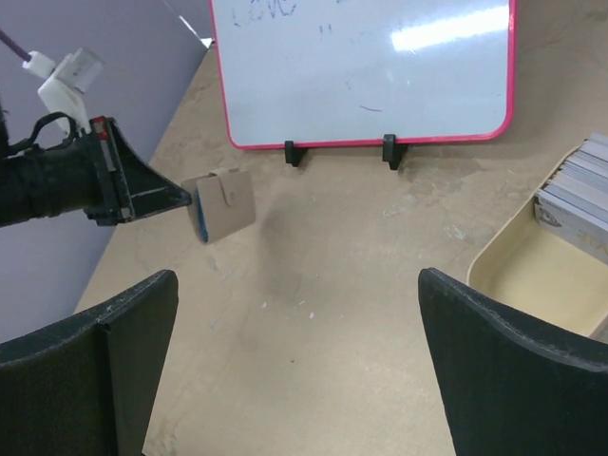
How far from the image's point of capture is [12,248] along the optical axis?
2.239 ft

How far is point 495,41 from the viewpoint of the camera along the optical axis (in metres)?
0.38

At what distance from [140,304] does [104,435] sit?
0.03m

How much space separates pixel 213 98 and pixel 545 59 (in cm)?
55.1

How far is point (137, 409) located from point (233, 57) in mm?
574

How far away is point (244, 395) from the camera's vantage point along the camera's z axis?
472 mm

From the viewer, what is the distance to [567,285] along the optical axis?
35.2cm

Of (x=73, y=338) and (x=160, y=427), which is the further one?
(x=160, y=427)

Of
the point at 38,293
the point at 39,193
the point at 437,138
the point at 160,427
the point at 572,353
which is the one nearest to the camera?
the point at 572,353

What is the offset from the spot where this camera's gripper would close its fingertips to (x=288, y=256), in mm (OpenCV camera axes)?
(-18, 18, 376)

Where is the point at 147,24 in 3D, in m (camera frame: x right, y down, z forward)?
(-0.314, -0.409, 0.827)

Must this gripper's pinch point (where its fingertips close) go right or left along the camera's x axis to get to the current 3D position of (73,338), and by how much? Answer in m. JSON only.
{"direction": "left", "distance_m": 0.045}

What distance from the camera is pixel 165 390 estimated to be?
0.54 metres

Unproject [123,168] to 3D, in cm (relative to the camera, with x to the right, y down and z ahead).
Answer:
(-17.3, -5.7, 39.5)

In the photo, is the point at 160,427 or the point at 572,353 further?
the point at 160,427

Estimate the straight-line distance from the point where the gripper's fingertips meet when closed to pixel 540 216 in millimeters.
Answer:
302

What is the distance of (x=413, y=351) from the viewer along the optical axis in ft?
1.30

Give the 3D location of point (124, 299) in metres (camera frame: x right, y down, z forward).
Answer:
(-0.048, 0.019, 0.110)

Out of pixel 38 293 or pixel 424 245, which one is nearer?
pixel 424 245

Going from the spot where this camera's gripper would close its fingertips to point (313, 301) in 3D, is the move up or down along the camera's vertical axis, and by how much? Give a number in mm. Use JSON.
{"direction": "down", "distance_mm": 68}

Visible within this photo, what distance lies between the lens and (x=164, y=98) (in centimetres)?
86.9

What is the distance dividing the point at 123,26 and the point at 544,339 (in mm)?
908

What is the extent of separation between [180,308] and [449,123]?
16.78 inches

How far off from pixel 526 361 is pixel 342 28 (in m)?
0.47

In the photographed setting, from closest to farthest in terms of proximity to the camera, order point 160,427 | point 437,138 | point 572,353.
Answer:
point 572,353 → point 437,138 → point 160,427

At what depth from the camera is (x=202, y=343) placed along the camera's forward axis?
538 millimetres

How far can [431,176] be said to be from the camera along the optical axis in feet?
1.53
